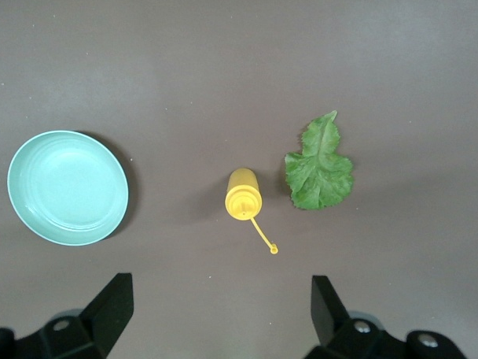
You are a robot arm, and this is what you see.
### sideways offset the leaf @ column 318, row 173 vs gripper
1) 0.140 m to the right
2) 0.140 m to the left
1) 0.140 m to the right

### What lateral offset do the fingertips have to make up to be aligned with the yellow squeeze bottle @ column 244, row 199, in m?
0.012 m to the right

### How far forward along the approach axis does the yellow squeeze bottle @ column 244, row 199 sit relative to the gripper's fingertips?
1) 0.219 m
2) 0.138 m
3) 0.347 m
1) 0.219 m

